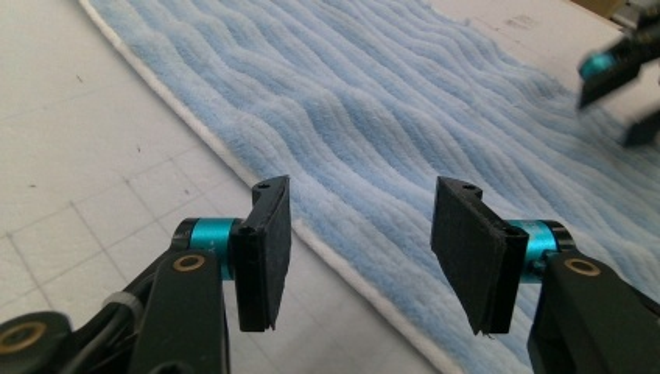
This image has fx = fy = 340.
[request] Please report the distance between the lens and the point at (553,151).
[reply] 8.4 in
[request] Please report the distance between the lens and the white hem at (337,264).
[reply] 5.3 in
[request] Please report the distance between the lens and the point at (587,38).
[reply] 14.4 in
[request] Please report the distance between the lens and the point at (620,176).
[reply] 8.5 in
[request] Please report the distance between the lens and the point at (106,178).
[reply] 5.4 in
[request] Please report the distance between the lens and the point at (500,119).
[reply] 8.8 in
